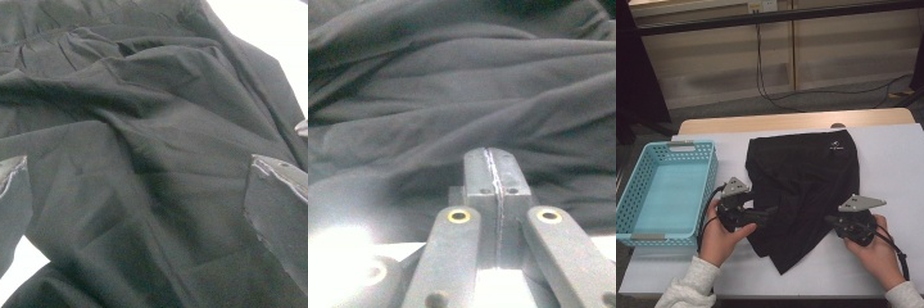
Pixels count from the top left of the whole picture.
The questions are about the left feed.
Along the viewing direction, how far away is the black garment at pixel (95, 128)? I need it in mm.
160 millimeters.

How much more distant than pixel (82, 89) is pixel (32, 34)? I need it in mm.
61 millimeters.

Straight-line distance, pixel (154, 65) to the black garment at pixel (95, 128)? I need it in mm.
60 millimeters.

How far away from the viewer does pixel (154, 65) sit? I need it in mm.
184 millimeters.

